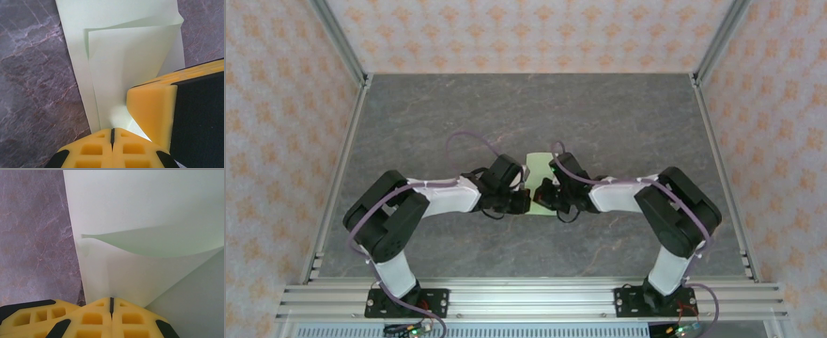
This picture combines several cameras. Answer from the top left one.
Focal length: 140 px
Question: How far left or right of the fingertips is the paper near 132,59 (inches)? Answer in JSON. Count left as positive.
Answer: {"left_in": -0.6}

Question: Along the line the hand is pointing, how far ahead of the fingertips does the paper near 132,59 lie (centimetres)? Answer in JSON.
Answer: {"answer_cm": 2.5}

